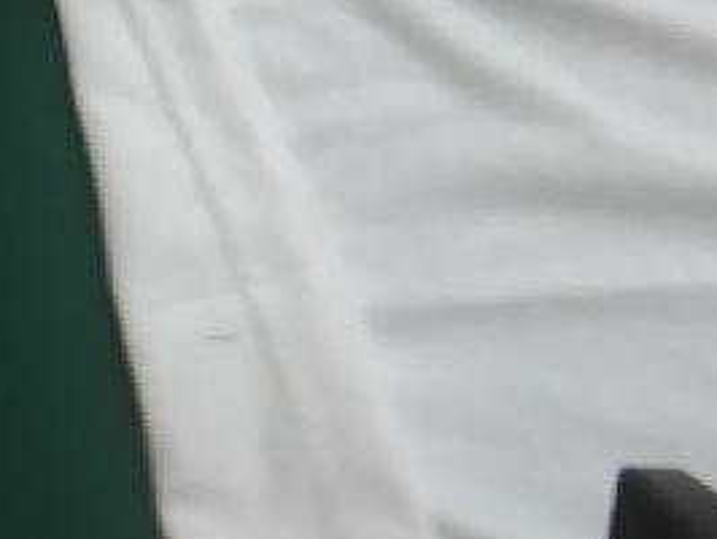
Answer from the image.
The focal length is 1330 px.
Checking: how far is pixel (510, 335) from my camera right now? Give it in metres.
Around 0.360 metres.

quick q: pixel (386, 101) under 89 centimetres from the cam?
Yep.

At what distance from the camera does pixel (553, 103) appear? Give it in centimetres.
The depth is 37.7 centimetres.

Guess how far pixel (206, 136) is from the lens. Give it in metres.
That's 0.359 metres.

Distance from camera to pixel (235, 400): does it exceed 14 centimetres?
Yep.

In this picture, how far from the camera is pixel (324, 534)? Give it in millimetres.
I'd estimate 336 millimetres.

